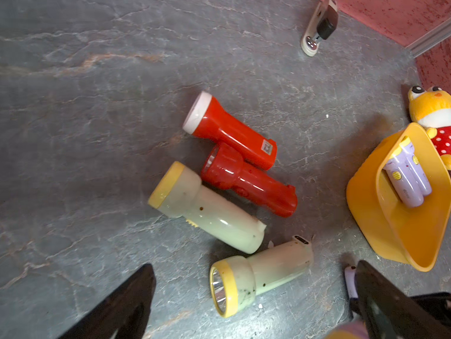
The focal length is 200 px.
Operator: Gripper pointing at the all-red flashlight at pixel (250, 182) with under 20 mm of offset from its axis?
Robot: Nope
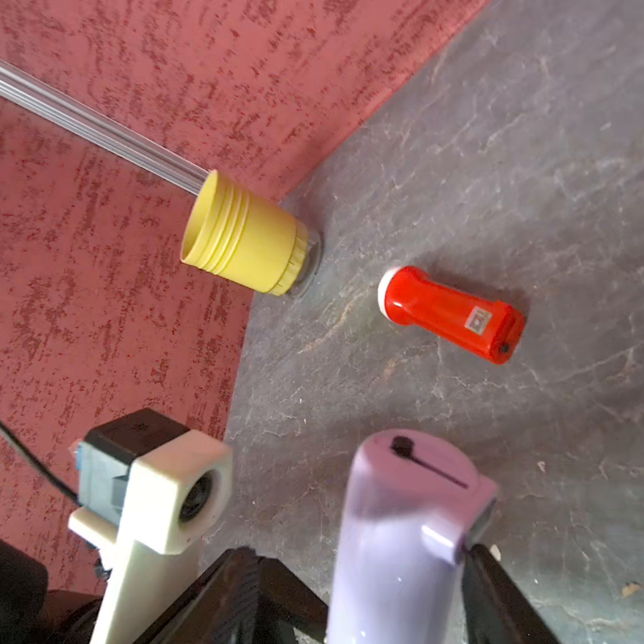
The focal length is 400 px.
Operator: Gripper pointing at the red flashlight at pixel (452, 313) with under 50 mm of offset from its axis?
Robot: Nope
